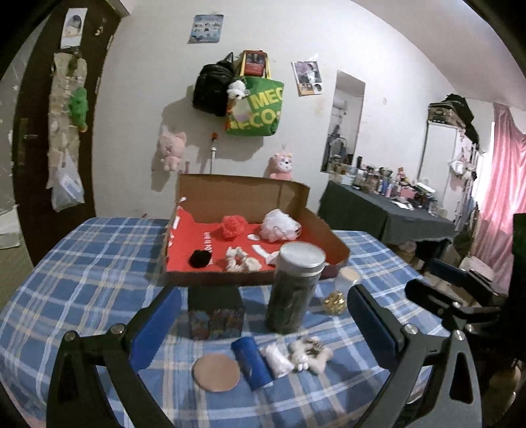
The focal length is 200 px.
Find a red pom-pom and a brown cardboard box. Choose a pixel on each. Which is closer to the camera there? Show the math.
Red pom-pom: at (232, 225), depth ~ 47.1 cm
Brown cardboard box: at (212, 197), depth ~ 53.0 cm
Depths: 47.1 < 53.0
Answer: red pom-pom
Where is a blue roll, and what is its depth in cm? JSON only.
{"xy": [251, 361], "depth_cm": 20.5}
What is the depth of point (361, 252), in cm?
54.2
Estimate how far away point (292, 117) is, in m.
1.266
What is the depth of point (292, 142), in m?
1.350
